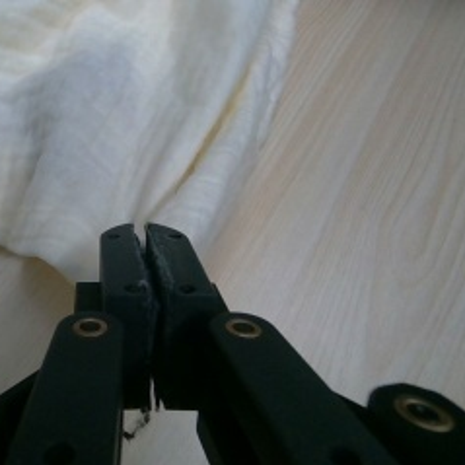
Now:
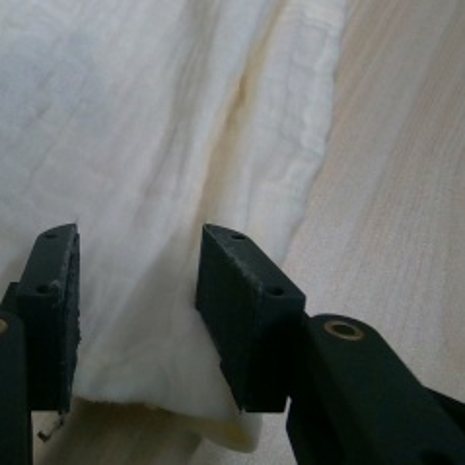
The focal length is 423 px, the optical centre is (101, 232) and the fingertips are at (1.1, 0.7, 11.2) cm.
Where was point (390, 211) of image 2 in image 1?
[330, 253]
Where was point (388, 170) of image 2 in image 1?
[330, 221]
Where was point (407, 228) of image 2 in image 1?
[342, 267]
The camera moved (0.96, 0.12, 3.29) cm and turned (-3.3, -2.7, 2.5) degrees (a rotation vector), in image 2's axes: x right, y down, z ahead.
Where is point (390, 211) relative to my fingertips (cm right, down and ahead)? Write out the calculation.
In image 1: (330, 253)
Lens distortion: small
Corrected for the turn = (330, 253) rotated by (3.3, 2.7, -2.5) degrees = (357, 218)
Parallax in x = 357 - 390 = -33 px
Pixels from centre = 357 - 101 = 256 px
Depth = (focal length · move right - pixels from centre · move ahead) / parallax = (423 · 0.96 - 256 · 3.29) / (-33) = (406.08 - 842.24) / (-33) = -436.16 / (-33) = 13.2 cm
Right of the camera = (x - centre x) · depth / focal length = (390 - 101) · 13.2 / 423 = 9.0 cm
Down from the camera = (y - centre y) · depth / focal length = (211 - 232) · 13.2 / 423 = -0.7 cm
Offset = (right, down, depth) - fingertips = (9.0, -0.7, 13.2) - (1.1, 0.7, 11.2) = (7.9, -1.4, 2.0) cm
Between the fingers? no
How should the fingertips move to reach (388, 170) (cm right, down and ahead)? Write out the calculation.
In image 1: (330, 221)
Lens distortion: small
Corrected for the turn = (330, 221) rotated by (3.3, 2.7, -2.5) degrees = (356, 185)
Parallax in x = 356 - 388 = -32 px
Pixels from centre = 356 - 101 = 255 px
Depth = (focal length · move right - pixels from centre · move ahead) / parallax = (423 · 0.96 - 255 · 3.29) / (-32) = (406.08 - 838.95) / (-32) = -432.87 / (-32) = 13.5 cm
Right of the camera = (x - centre x) · depth / focal length = (388 - 101) · 13.5 / 423 = 9.2 cm
Down from the camera = (y - centre y) · depth / focal length = (170 - 232) · 13.5 / 423 = -2.0 cm
Offset = (right, down, depth) - fingertips = (9.2, -2.0, 13.5) - (1.1, 0.7, 11.2) = (8.1, -2.7, 2.3) cm
Between the fingers? no
